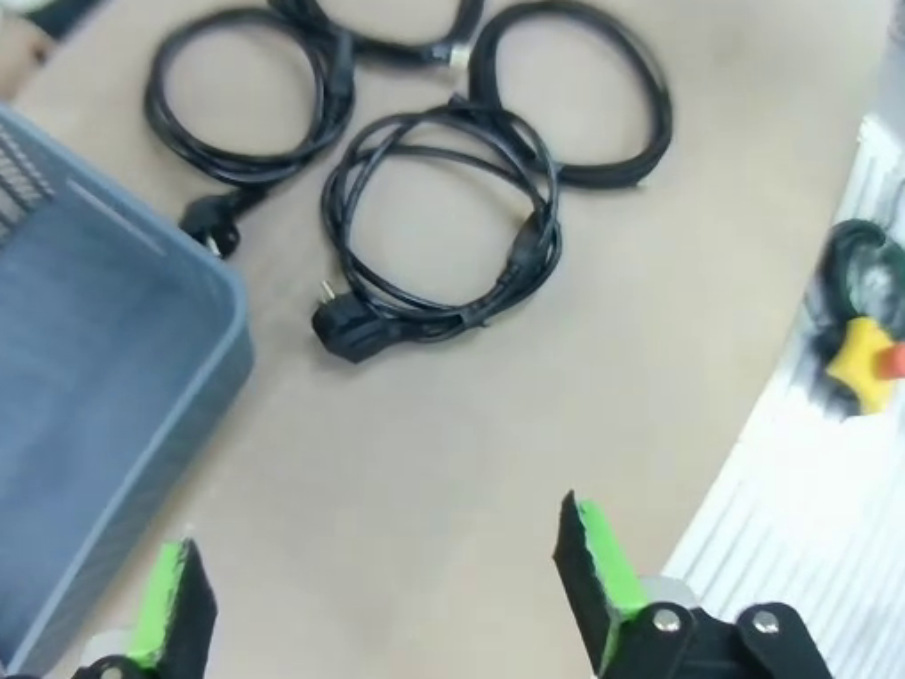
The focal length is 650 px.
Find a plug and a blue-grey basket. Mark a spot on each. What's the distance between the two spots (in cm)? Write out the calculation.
Plug: pixel (352, 331), depth ≈ 38.0 cm
Blue-grey basket: pixel (38, 349), depth ≈ 38.7 cm
Gap in the image plane ≈ 21.4 cm
Depth gap = 38.7 - 38.0 = 0.7 cm
Distance = sqrt(gap in the image plane^2 + depth gap^2) = sqrt(21.4^2 + 0.7^2) = 21.4 cm
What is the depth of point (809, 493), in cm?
57.4
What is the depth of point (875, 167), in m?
0.598
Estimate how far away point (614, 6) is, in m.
0.467
